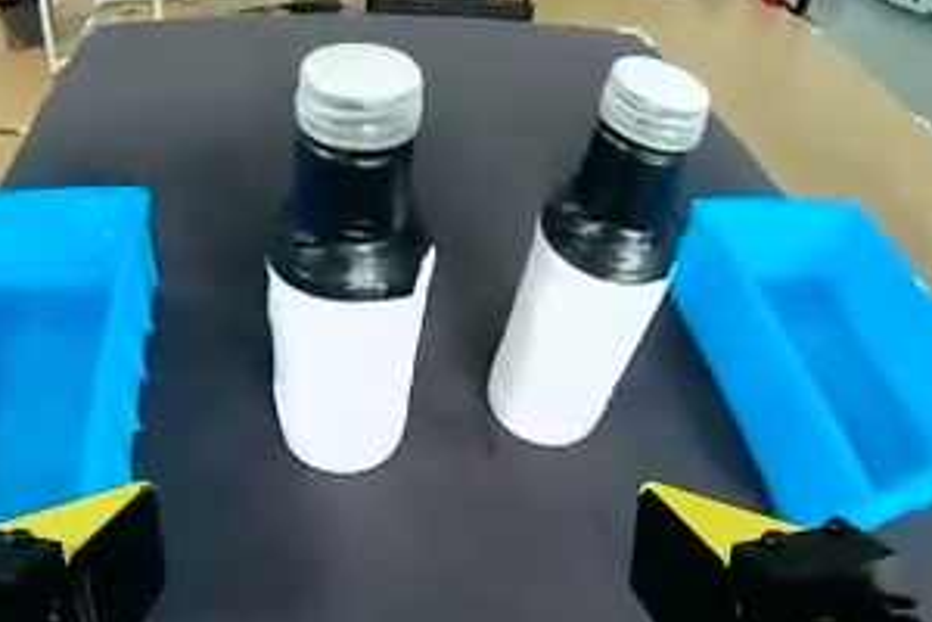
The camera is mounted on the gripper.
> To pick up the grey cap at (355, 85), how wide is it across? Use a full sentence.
Measured across, the grey cap at (355, 85) comes to 1.5 inches.
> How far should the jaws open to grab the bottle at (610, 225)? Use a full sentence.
Width-wise, the bottle at (610, 225) comes in at 2.3 inches.
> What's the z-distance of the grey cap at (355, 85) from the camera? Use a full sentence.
From where the picture was taken, the grey cap at (355, 85) is about 7.6 inches away.
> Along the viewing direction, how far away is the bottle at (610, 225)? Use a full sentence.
In this image, the depth of the bottle at (610, 225) is roughly 9.9 inches.
